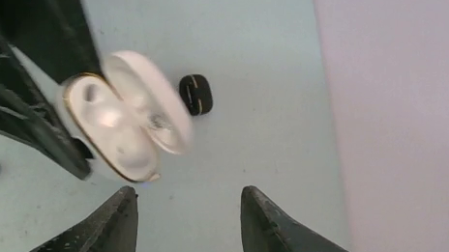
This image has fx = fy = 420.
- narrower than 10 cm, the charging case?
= yep
